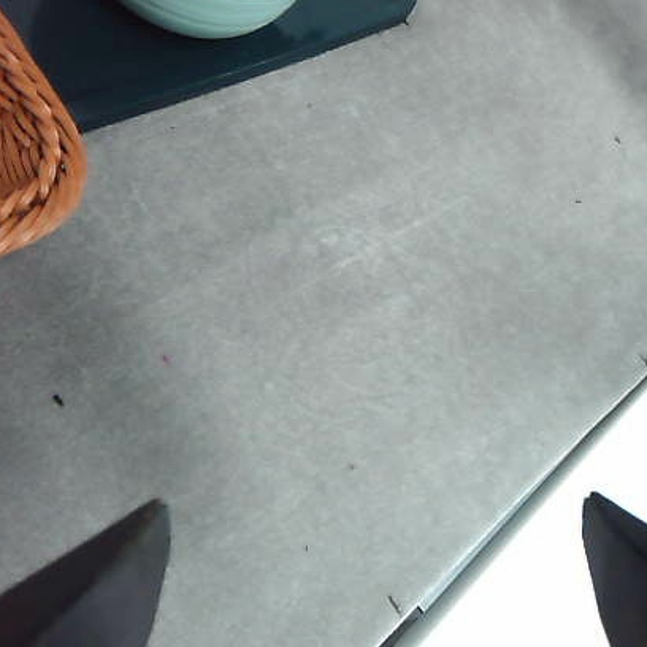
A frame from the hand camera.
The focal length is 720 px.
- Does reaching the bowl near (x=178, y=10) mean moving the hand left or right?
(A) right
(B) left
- B
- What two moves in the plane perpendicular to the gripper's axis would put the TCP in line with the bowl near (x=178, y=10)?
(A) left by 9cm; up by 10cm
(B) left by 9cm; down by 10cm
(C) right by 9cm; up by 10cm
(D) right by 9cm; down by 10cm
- A
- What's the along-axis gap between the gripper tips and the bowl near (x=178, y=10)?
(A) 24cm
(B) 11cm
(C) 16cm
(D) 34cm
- A
